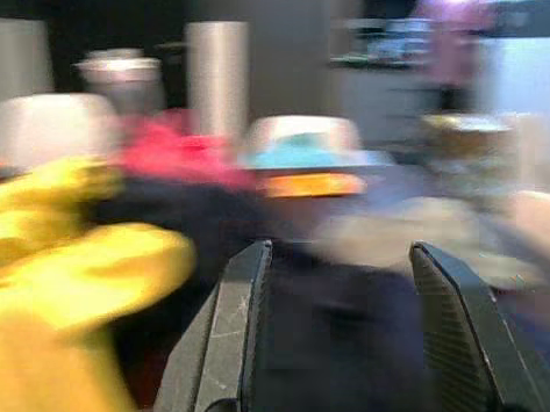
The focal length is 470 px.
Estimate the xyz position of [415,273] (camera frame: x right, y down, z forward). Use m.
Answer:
(0.034, 0.016, 0.110)

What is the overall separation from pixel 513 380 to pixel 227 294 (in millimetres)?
48

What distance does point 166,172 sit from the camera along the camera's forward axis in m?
0.671

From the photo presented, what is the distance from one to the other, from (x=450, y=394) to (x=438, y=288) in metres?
0.020

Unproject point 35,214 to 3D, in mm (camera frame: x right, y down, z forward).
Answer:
(-201, 7, 400)

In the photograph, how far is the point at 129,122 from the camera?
2.564 ft

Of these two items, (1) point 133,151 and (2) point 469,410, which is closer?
(2) point 469,410

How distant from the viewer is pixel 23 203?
0.405 meters

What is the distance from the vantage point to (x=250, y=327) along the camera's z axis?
0.078m

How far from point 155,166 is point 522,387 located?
637mm

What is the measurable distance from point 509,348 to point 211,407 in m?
0.048

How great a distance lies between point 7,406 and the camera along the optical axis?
29.1 cm

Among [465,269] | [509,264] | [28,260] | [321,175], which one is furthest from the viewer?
[321,175]

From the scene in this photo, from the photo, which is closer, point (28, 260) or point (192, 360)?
point (192, 360)

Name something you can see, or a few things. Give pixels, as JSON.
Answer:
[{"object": "dark garment", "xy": [328, 353]}]

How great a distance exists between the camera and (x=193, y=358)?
74 mm

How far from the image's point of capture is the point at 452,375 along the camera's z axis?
0.082 m

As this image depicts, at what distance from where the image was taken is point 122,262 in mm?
333
